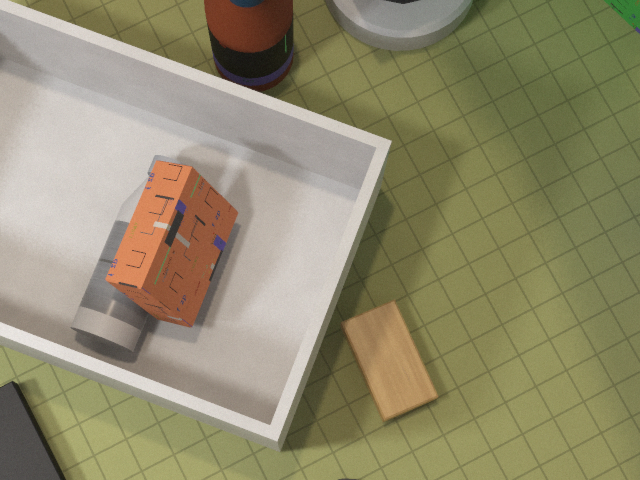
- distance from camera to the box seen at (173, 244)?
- around 87.3 centimeters
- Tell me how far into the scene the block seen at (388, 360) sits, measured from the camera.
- around 92.2 centimeters
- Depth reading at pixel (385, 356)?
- around 92.3 centimeters
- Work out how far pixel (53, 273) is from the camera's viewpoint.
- around 94.9 centimeters
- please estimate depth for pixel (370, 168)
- around 84.7 centimeters
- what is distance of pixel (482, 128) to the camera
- around 97.9 centimeters
